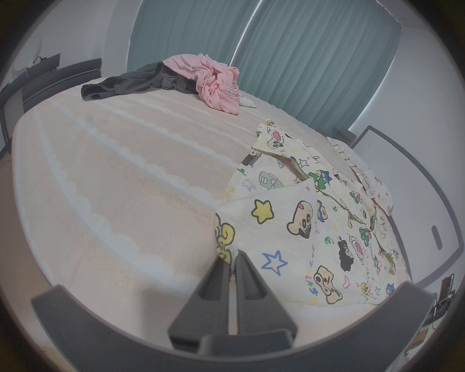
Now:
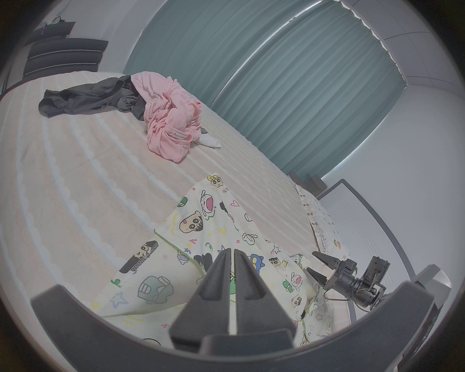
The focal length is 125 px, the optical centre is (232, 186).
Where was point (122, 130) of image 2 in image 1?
[180, 98]
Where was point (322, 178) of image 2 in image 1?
[349, 129]
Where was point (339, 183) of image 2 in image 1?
[367, 130]
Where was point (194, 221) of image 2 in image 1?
[274, 142]
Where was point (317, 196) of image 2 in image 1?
[349, 145]
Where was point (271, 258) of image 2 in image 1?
[335, 174]
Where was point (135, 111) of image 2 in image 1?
[179, 87]
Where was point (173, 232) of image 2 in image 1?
[266, 147]
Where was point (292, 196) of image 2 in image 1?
[327, 145]
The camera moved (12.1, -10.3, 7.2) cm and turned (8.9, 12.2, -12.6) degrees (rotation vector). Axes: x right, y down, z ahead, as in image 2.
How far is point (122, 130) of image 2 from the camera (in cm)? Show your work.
In image 1: (180, 98)
Lens distortion: too large to triangulate
Estimated depth ≈ 24.8 cm
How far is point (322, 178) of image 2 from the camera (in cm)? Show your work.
In image 1: (349, 129)
Lens distortion: too large to triangulate
Estimated depth ≈ 143.0 cm
